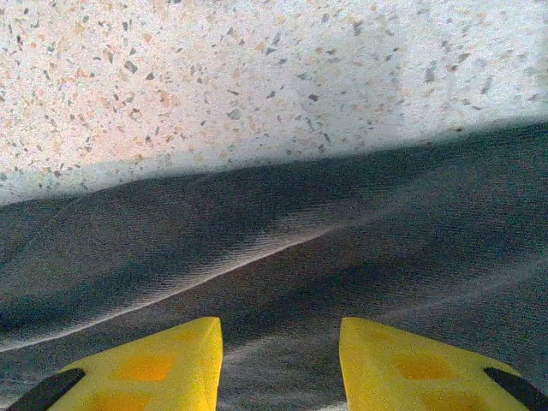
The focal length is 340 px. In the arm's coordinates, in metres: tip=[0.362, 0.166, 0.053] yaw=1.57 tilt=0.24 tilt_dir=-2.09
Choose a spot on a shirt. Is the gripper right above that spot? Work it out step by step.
Shirt: pixel (342, 240)
Where the gripper would land: (297, 274)
Offset right in the image ~ 0.015 m
Offset up in the image ~ 0.014 m
Image right, in the arm's axes = (cos(yaw), sin(yaw)) = (cos(1.57), sin(1.57)) = (0.001, 1.000)
Image up, in the arm's axes = (-sin(yaw), cos(yaw)) = (-1.000, 0.001)
Move = offset right * image right + offset up * image up = 0.015 * (0.001, 1.000) + 0.014 * (-1.000, 0.001) = (-0.014, 0.015) m
New position = tip + move = (0.362, 0.166) + (-0.014, 0.015) = (0.348, 0.181) m
Distance to move = sqrt((-0.014)**2 + 0.015**2) = 0.021 m
Lined up (within 0.02 m)? 0.021 >= 0.02, so no
